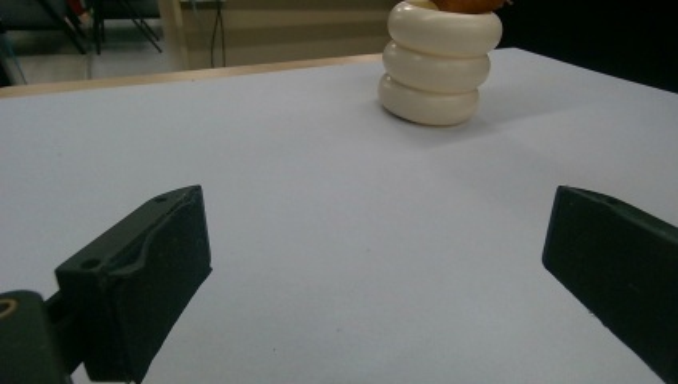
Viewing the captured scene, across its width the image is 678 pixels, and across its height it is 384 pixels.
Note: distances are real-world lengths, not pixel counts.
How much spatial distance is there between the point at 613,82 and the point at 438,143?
1.305 feet

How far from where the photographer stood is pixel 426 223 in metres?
0.22

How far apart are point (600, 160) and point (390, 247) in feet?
0.80

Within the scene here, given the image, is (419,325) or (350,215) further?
(350,215)

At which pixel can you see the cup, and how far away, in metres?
(438, 68), 0.305 metres

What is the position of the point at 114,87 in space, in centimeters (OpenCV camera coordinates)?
(-26.1, -12.2, 39.9)

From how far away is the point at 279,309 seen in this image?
165 mm

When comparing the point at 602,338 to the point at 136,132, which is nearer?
the point at 602,338

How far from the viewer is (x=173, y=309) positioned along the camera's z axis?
0.08 m

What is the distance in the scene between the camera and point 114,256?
0.200ft

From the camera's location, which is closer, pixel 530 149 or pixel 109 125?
pixel 109 125

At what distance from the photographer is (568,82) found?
19.83 inches

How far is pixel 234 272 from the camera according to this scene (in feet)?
0.59

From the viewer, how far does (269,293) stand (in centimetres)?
17.2

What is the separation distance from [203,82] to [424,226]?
30.8cm

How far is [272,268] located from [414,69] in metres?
0.22

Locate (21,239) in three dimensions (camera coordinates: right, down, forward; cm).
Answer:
(-17.3, 2.6, 18.8)

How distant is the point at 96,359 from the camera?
62 mm
